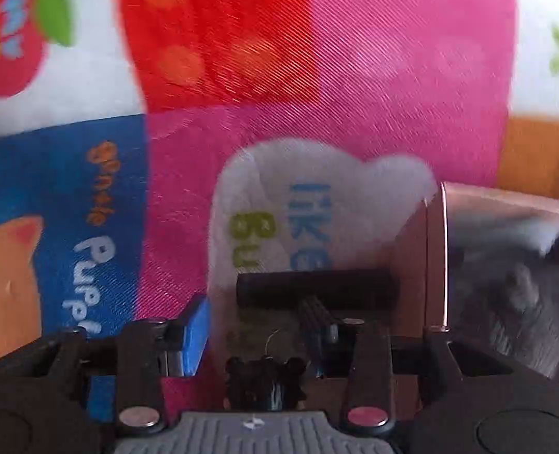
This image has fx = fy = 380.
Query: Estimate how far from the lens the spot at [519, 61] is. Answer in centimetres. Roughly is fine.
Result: about 16 cm
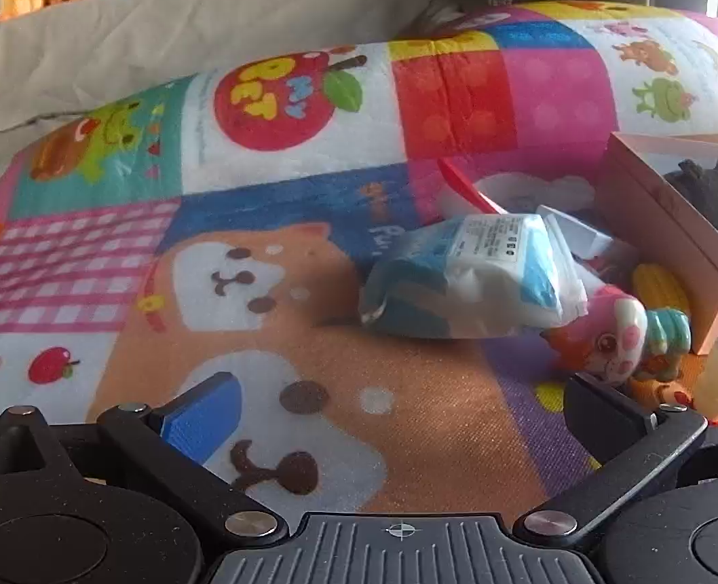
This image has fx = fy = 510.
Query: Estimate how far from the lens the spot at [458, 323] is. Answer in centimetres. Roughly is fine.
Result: about 24 cm
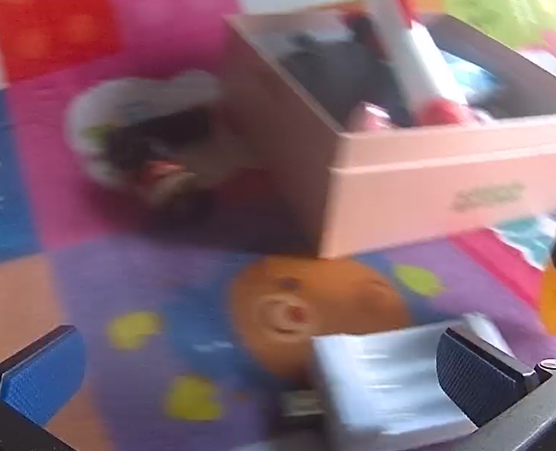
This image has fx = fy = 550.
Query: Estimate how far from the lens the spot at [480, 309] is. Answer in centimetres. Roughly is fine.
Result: about 25 cm
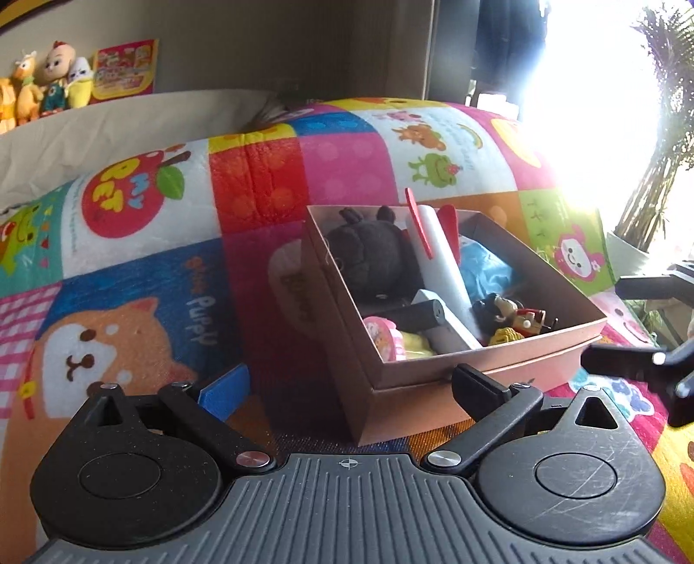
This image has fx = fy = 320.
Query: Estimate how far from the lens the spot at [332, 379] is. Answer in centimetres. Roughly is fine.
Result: about 21 cm
